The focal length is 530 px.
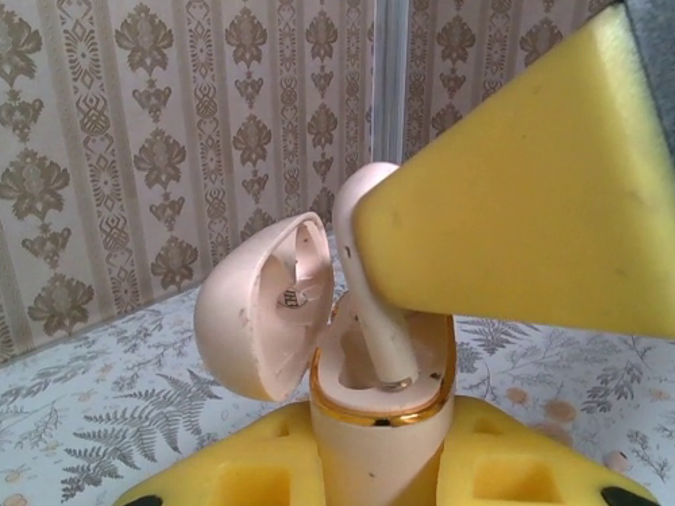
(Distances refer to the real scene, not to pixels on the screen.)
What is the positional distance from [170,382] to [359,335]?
460 mm

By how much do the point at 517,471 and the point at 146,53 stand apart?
2.050 feet

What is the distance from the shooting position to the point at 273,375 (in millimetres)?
78

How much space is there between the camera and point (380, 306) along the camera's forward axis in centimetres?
7.1

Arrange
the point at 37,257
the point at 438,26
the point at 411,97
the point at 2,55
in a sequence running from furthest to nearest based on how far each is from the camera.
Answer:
the point at 411,97 > the point at 438,26 > the point at 37,257 > the point at 2,55

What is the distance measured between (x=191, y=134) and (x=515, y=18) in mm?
481

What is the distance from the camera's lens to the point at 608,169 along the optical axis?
0.163 ft

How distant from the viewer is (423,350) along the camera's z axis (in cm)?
8.0

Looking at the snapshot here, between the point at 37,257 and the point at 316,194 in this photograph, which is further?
the point at 316,194

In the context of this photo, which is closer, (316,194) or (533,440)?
(533,440)

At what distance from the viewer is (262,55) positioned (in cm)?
70.6

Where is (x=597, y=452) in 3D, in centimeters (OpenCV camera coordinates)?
(21.0, 16.2, 41.5)

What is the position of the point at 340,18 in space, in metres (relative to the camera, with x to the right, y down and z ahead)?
(0.005, -0.359, 0.793)

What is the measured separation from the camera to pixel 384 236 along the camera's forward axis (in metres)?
0.066

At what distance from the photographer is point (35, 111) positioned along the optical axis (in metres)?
0.526

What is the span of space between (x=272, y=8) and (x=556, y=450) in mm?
729

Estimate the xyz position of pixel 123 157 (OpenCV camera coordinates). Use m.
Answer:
(-0.241, -0.109, 0.605)

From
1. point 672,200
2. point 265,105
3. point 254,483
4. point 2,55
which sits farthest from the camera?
point 265,105

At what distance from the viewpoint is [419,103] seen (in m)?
0.883

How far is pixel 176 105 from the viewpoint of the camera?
2.083 ft

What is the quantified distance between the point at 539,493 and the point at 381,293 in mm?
32

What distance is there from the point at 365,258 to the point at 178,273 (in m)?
0.671

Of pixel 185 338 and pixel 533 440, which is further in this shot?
pixel 185 338
